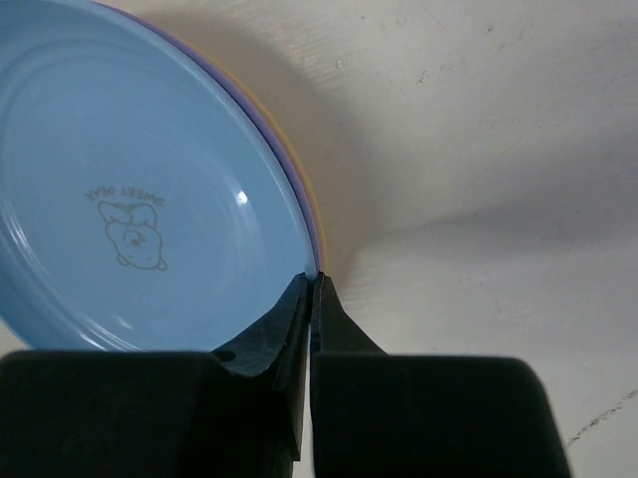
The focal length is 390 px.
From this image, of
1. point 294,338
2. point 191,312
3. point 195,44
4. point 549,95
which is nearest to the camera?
point 294,338

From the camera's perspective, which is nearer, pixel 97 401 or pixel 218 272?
pixel 97 401

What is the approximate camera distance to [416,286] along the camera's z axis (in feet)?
0.61

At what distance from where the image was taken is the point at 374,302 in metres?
0.20

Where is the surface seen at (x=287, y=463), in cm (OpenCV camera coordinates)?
(-0.8, 4.5, 7.7)

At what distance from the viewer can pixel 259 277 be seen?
0.560 feet

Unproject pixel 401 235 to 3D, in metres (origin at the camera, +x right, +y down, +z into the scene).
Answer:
(0.034, -0.001, 0.180)

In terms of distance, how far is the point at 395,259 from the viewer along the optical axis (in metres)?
0.18

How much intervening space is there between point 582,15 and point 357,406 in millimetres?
165

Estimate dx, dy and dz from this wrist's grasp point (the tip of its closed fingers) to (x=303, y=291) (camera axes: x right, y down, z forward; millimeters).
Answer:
(-2, -1, -25)

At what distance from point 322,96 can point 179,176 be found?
0.07 metres

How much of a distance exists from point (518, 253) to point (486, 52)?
0.08m

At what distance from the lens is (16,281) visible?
207 mm

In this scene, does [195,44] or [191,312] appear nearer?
[195,44]

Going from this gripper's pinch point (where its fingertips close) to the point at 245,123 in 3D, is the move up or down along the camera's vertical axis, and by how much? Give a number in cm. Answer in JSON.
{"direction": "up", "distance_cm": 5.8}

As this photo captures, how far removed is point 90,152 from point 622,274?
236mm

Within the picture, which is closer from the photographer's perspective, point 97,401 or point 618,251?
point 97,401

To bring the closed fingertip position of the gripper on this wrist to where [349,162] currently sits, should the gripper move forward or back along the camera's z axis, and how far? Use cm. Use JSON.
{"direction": "forward", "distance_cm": 2.4}

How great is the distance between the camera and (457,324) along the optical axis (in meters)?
0.19

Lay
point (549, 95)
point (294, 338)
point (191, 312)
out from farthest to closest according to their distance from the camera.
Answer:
point (191, 312) → point (549, 95) → point (294, 338)

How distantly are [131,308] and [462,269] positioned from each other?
170mm

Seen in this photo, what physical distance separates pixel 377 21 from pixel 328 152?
0.06 meters

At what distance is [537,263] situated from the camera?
0.17 metres

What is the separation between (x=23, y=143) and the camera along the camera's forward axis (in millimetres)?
173

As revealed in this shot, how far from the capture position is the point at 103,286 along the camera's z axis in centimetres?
20.4

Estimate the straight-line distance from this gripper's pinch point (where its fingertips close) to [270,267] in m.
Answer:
0.03

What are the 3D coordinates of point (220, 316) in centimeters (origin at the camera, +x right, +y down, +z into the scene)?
(-5.2, 3.9, 19.0)
